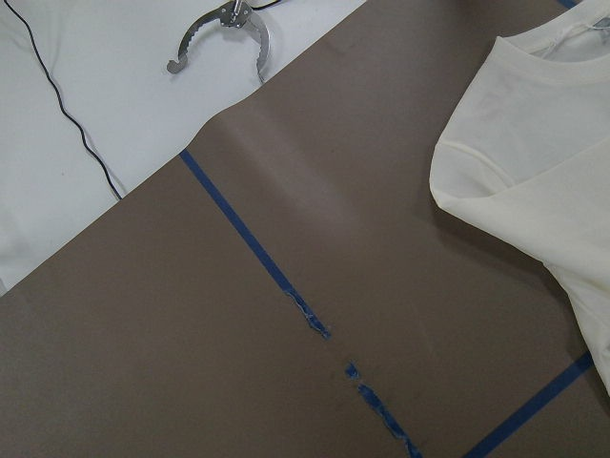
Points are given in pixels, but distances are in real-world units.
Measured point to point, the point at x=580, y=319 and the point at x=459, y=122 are 20.4 centimetres apart.
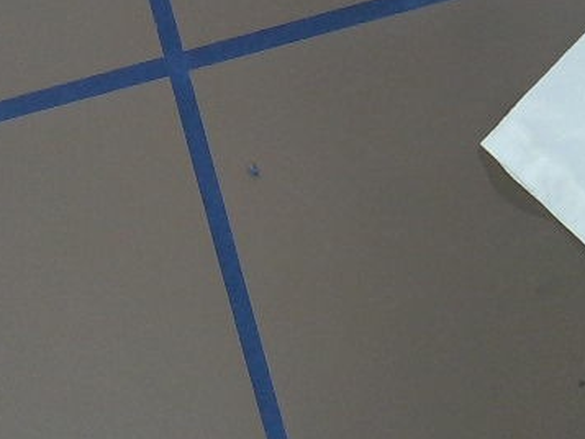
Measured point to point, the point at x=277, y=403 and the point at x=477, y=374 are 9.9 centimetres apart.
